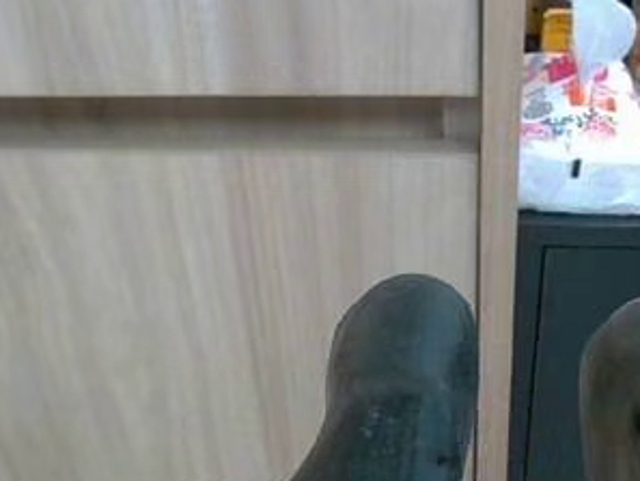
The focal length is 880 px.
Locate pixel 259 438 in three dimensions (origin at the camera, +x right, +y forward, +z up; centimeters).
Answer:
(-3.1, 47.2, -10.6)

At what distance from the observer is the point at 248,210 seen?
398mm

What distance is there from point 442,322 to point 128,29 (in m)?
0.29

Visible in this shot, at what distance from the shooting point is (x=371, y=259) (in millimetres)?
403

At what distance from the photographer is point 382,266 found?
0.40 meters

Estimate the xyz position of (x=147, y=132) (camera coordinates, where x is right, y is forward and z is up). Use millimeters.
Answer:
(-70, 386, 44)

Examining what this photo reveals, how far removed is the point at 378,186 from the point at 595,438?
11.76 inches

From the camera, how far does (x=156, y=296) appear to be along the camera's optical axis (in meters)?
0.43

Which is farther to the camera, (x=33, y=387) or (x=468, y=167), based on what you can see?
(x=33, y=387)

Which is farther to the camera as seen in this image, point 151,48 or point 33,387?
point 33,387

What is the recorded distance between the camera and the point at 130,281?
0.43 meters

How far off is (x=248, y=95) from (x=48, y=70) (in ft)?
0.26

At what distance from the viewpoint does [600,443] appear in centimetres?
8.6

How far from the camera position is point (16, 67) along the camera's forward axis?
0.38m

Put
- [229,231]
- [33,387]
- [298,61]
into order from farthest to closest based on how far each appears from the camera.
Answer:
[33,387], [229,231], [298,61]

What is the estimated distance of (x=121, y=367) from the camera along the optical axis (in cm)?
45.7

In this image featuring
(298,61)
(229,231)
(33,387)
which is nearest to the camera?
(298,61)

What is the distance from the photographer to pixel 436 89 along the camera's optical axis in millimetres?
355

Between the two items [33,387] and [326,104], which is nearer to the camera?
[326,104]

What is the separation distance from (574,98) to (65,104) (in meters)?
0.34

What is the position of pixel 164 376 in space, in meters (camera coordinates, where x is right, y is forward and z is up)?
(-0.077, 0.457, -0.069)

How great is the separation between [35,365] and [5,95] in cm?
14.5

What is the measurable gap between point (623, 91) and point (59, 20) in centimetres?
38.5
